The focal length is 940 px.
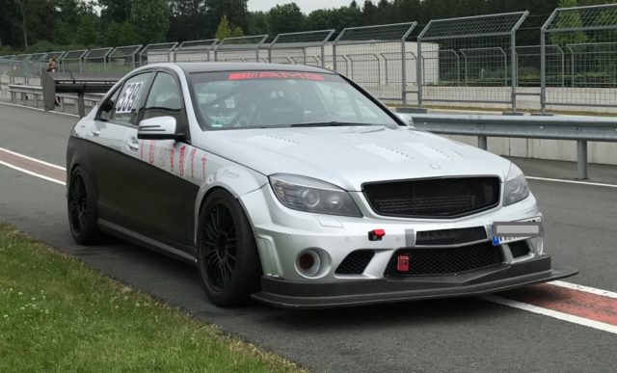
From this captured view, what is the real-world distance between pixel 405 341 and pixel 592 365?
0.96 meters

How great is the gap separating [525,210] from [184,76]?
264 cm

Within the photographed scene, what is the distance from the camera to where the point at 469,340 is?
4855mm

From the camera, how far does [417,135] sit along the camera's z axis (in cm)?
627

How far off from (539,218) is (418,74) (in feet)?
43.3

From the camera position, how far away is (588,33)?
15.2 metres

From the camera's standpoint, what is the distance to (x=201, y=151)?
5.96 metres

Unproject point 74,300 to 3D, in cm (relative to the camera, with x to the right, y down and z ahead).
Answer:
(-142, 69, 572)

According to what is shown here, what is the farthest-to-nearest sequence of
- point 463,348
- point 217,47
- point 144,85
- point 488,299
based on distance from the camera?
point 217,47 → point 144,85 → point 488,299 → point 463,348

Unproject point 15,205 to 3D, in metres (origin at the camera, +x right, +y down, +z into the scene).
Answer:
(-3.26, 0.21, 10.45)

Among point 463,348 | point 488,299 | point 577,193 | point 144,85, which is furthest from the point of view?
point 577,193

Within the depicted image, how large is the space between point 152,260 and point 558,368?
12.7 feet

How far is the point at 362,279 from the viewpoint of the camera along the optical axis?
502 centimetres

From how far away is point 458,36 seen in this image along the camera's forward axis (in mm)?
17359

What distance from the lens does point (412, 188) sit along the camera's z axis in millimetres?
5184

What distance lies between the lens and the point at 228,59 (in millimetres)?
24938

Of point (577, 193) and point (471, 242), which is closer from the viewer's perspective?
point (471, 242)

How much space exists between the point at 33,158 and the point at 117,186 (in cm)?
923

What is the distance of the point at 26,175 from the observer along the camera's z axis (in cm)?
1330

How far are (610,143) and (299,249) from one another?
966cm

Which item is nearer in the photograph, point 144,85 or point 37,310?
point 37,310

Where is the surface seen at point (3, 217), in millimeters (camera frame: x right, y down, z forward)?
(-3133, 317, 9633)

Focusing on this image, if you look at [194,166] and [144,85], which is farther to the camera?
[144,85]
